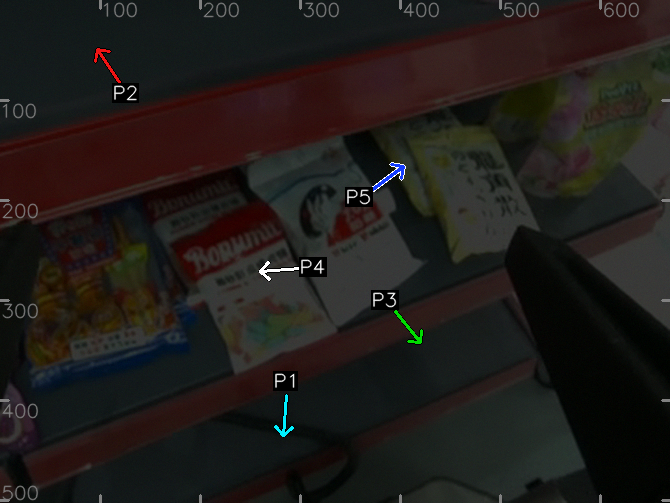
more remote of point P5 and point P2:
Point P5.
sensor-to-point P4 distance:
66 centimeters.
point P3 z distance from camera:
115 centimeters.
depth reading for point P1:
101 centimeters.
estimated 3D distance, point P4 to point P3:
57 centimeters.
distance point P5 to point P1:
49 centimeters.
